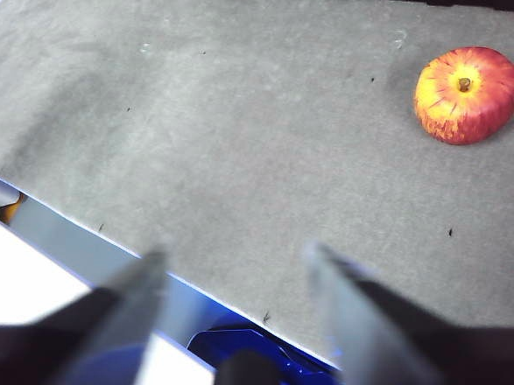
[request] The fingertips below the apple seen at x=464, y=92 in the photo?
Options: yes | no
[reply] yes
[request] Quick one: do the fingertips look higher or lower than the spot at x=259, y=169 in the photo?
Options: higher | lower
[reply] lower
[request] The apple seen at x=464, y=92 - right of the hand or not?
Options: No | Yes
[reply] Yes
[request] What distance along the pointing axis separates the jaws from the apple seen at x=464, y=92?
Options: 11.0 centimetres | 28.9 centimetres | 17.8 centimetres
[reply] 17.8 centimetres
